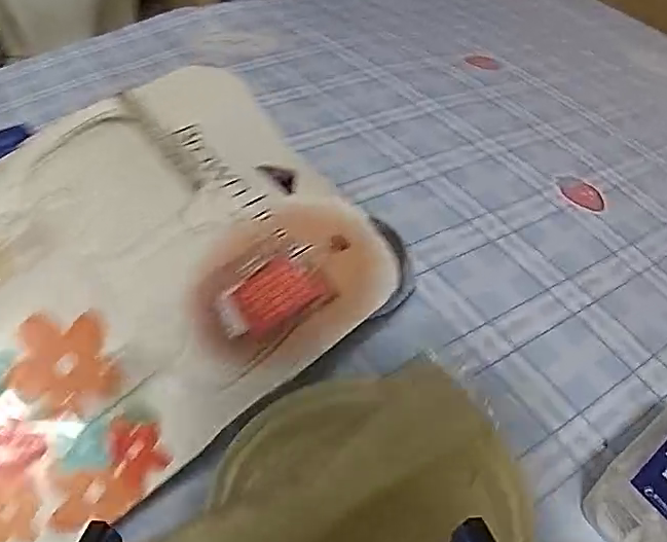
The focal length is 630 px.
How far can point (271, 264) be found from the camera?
18.8 cm

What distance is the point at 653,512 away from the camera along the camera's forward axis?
15.4cm

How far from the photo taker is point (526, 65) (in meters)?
0.430

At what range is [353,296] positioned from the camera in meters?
0.190

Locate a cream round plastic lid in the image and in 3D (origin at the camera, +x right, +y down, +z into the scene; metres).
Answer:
[378,514], at (0.014, 0.070, 0.175)

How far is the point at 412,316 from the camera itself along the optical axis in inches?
9.37

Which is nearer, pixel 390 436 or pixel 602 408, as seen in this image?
pixel 390 436

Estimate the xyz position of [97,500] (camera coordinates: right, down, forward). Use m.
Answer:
(-0.062, 0.059, 0.150)

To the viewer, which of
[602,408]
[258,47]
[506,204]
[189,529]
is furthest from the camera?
[258,47]

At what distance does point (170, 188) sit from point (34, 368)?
0.069 meters

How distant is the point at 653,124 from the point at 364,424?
32.8cm

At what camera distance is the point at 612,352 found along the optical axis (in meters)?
0.232

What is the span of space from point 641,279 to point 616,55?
299mm

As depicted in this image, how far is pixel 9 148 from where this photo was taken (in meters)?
0.246

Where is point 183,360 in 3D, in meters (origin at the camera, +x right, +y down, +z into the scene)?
(-0.041, 0.024, 0.168)

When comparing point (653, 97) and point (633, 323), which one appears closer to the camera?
point (633, 323)

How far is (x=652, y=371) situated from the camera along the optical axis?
22.6 cm

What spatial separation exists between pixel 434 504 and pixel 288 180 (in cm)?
11.3
